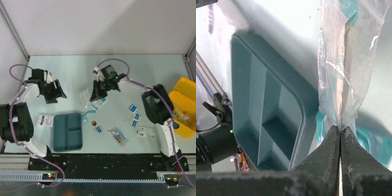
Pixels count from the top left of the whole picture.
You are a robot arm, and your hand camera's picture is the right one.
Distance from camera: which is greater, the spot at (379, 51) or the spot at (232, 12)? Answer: the spot at (232, 12)
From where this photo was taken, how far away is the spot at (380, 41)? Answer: 16.9 cm
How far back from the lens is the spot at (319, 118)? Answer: 23.9 cm
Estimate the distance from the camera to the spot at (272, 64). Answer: 26.9 cm
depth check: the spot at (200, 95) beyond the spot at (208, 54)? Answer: yes
